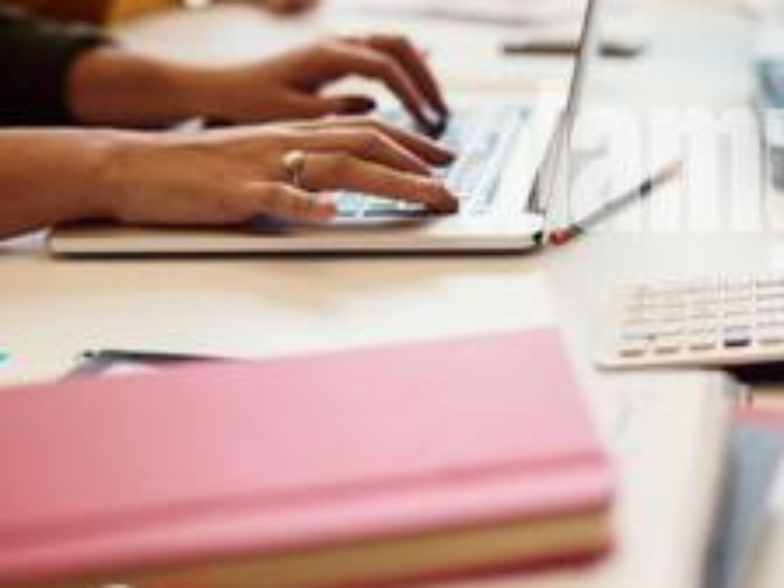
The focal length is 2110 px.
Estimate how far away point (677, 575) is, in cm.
77.5
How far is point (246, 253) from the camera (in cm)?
107.8
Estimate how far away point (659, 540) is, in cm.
78.7
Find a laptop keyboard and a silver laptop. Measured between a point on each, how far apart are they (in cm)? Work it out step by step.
Laptop keyboard: pixel (463, 173), depth ~ 118.0 cm
Silver laptop: pixel (477, 176), depth ~ 117.5 cm
Gap in the image plane ~ 0.9 cm
Depth gap = 118.0 - 117.5 = 0.5 cm
Total distance = sqrt(gap in the image plane**2 + depth gap**2) = sqrt(0.9**2 + 0.5**2) = 1.0 cm
